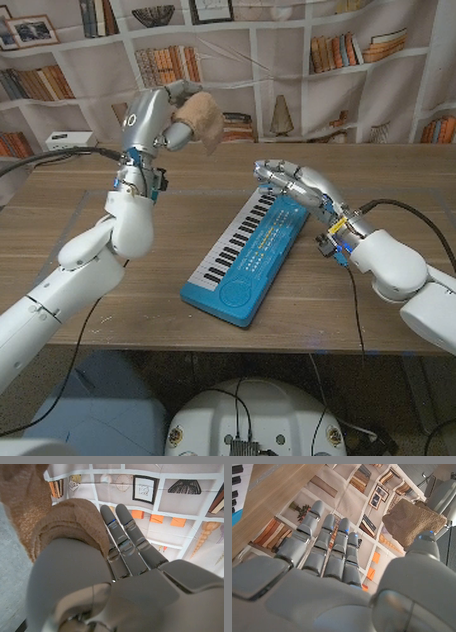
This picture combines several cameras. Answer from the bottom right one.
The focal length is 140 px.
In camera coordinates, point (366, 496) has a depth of 0.870 m.
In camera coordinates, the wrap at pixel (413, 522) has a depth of 0.241 m.
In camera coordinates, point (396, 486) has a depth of 1.020 m.
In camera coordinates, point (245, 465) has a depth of 0.230 m.
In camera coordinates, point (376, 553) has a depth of 0.800 m.
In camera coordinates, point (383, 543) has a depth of 0.836 m.
